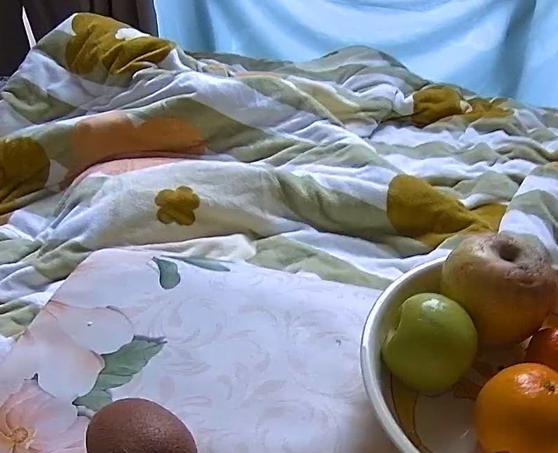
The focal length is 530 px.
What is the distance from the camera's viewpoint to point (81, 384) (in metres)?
0.30

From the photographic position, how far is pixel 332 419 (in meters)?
0.27

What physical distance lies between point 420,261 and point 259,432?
17.14 inches

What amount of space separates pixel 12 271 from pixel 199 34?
108.9cm

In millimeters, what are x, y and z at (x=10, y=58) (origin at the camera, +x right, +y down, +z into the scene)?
(-805, -545, 1388)

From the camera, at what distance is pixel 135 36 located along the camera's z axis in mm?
1033

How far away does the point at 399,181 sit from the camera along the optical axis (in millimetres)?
734

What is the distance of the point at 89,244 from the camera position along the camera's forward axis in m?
0.71

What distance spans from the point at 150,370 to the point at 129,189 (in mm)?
495

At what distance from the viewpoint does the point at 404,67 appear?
1290 mm

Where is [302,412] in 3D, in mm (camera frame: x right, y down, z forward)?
(12, 102, 277)

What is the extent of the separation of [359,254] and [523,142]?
47.4 centimetres

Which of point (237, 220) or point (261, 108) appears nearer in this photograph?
point (237, 220)

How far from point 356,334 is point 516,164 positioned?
67.5 centimetres

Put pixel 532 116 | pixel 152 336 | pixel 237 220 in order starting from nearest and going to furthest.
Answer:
1. pixel 152 336
2. pixel 237 220
3. pixel 532 116

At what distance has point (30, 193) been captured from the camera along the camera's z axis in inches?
34.32

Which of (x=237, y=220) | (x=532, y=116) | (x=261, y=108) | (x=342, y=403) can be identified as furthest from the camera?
(x=532, y=116)

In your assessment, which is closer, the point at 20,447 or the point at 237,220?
the point at 20,447

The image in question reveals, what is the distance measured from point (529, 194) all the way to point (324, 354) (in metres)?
0.54

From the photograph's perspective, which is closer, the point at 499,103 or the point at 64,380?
the point at 64,380

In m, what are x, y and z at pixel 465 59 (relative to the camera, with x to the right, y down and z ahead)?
(0.504, -0.492, 1.373)

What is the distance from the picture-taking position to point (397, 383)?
27.6cm

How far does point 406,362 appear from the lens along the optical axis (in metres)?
0.26
